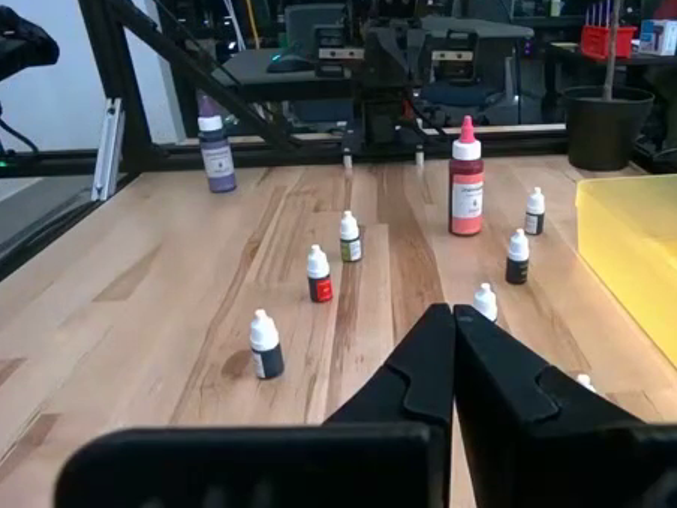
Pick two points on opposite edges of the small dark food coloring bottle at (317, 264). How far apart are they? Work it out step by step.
Real size ≈ 4.8 cm
Edge pixels: (315, 244), (322, 301)
Size in pixels = √((322 - 315)² + (301 - 244)²) = 57 px
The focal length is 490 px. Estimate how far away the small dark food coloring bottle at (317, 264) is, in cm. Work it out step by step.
Distance = focal length · real size / size in pixels = 490 · 4.8 / 57 = 41.3 cm
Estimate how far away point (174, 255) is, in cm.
49.1
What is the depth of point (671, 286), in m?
0.312
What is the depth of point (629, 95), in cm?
71.4
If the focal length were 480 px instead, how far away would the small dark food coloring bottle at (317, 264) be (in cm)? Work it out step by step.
Distance = focal length · real size / size in pixels = 480 · 4.8 / 57 = 40.4 cm
